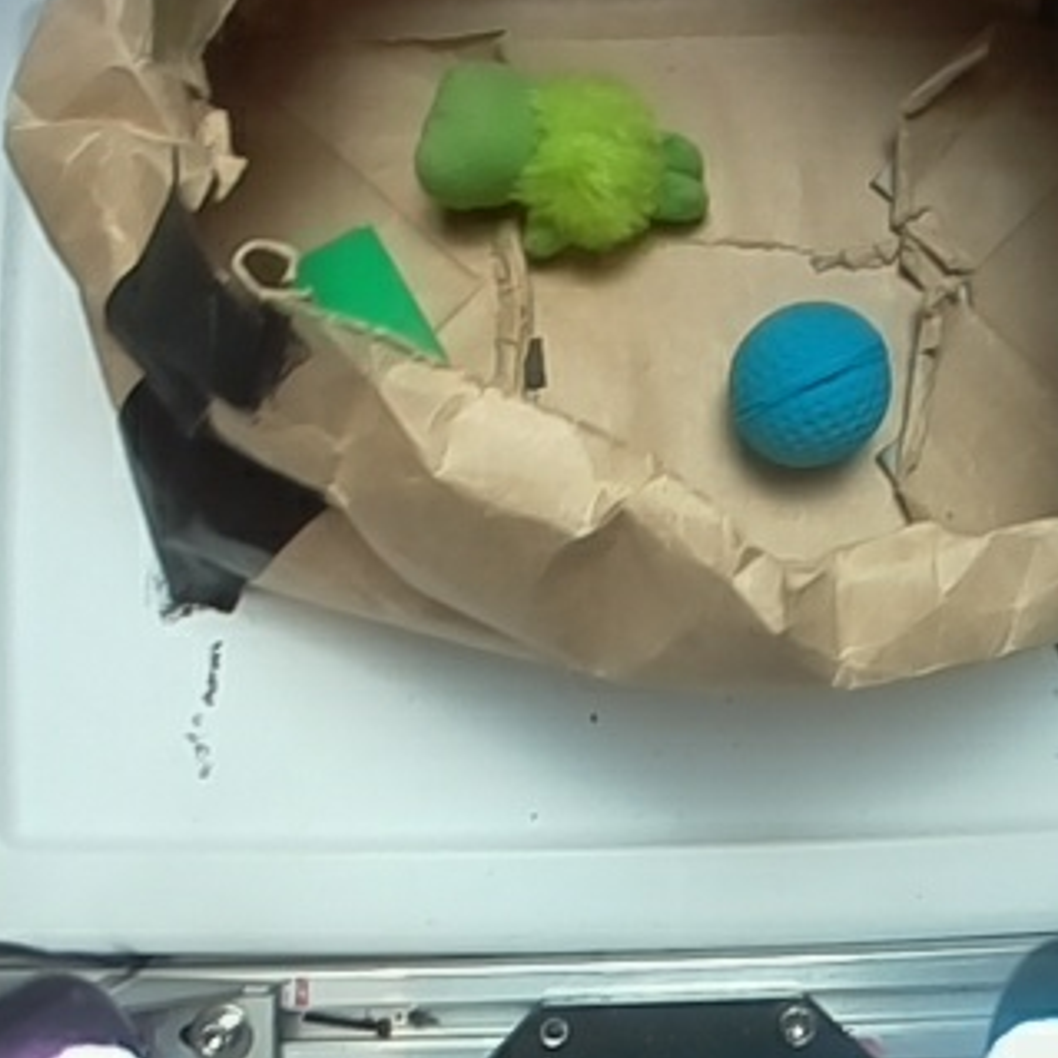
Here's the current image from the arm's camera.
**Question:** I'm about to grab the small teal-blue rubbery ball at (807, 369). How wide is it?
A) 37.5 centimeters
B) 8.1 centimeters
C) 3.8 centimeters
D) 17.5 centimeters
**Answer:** C

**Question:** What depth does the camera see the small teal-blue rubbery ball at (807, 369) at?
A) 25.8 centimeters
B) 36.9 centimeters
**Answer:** A

